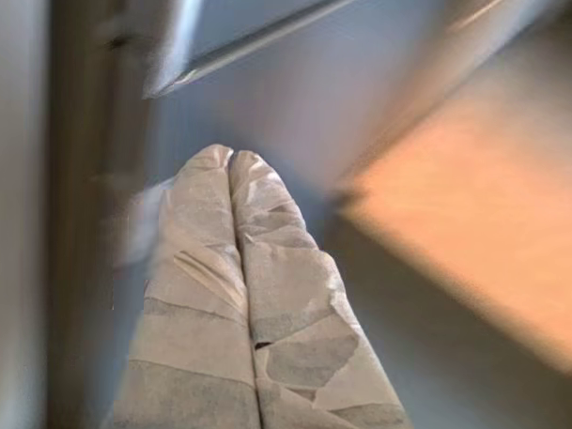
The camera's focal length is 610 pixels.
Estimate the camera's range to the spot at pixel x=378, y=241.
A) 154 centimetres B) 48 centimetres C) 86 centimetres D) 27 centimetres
A
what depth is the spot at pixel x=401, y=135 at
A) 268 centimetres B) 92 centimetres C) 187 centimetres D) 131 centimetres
C
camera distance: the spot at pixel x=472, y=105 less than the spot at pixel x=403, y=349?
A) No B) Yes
A
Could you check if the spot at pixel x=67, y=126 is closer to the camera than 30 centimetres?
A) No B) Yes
A
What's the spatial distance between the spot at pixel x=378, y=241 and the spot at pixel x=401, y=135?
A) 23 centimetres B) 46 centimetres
B
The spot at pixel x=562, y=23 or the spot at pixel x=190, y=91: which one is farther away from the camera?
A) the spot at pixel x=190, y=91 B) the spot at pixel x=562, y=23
B
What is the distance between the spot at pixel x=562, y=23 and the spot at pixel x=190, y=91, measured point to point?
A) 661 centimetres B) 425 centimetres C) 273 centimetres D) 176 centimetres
C
